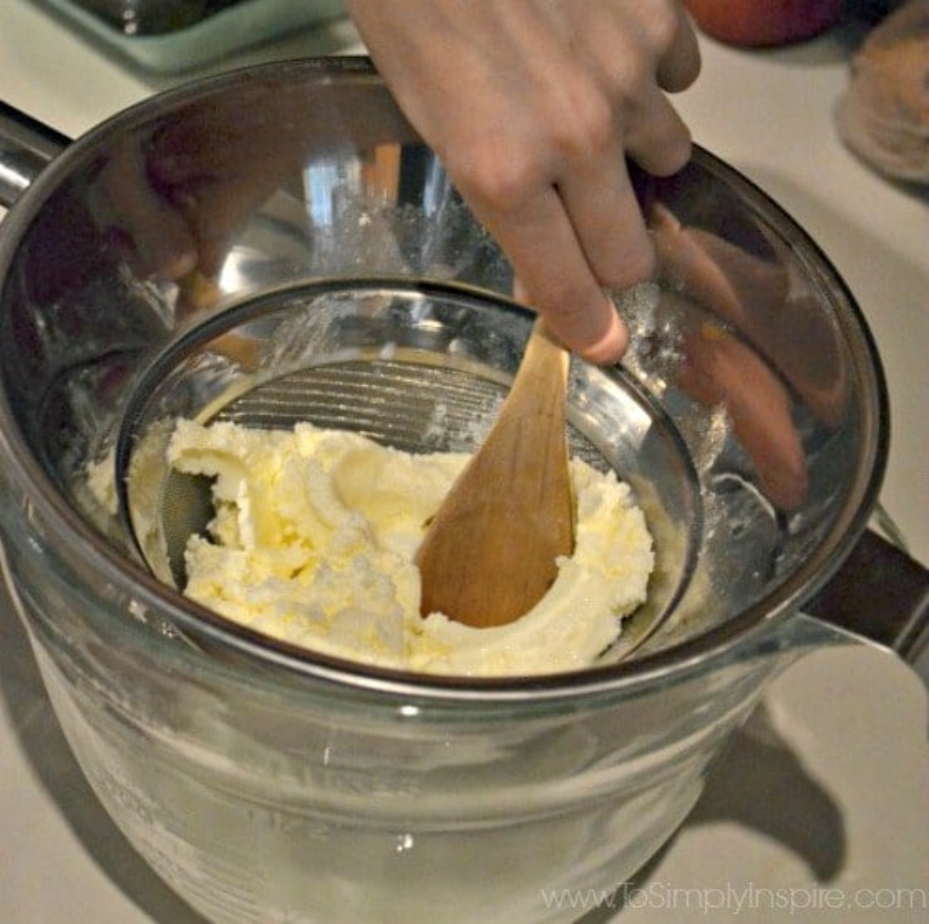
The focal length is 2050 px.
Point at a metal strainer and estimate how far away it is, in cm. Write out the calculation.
Position in the image: (390, 403)
Edges: (141, 379), (679, 438)
Span in pixels = sqrt((679 - 141)**2 + (438 - 379)**2) = 541 px
Actual span ~ 14.9 cm
Distance = focal length * actual span / span in pixels = 2050 * 14.9 / 541 = 56.5 cm
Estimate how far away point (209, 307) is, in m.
0.56
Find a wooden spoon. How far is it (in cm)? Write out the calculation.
Position in the image: (506, 503)
Edges: (466, 622), (556, 344)
Span in pixels = sqrt((556 - 466)**2 + (622 - 344)**2) = 292 px
Actual span ~ 7.4 cm
Distance = focal length * actual span / span in pixels = 2050 * 7.4 / 292 = 52.0 cm
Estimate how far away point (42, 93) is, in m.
0.68
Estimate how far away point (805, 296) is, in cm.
51.3
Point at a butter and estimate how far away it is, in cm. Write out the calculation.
Position in the image: (365, 543)
Edges: (170, 463), (641, 603)
Span in pixels = sqrt((641 - 170)**2 + (603 - 463)**2) = 491 px
Actual span ~ 12.3 cm
Distance = focal length * actual span / span in pixels = 2050 * 12.3 / 491 = 51.4 cm
